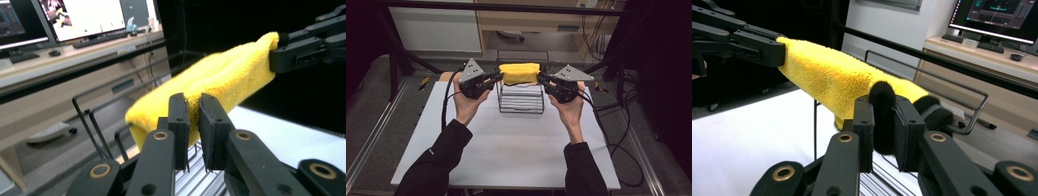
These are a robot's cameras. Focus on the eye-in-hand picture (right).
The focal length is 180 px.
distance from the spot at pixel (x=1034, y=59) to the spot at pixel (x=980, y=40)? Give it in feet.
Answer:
1.4
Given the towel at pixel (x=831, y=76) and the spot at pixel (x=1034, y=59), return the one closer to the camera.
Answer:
towel at pixel (x=831, y=76)
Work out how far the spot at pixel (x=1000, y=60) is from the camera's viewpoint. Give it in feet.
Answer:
3.5
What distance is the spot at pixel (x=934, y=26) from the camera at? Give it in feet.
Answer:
4.4
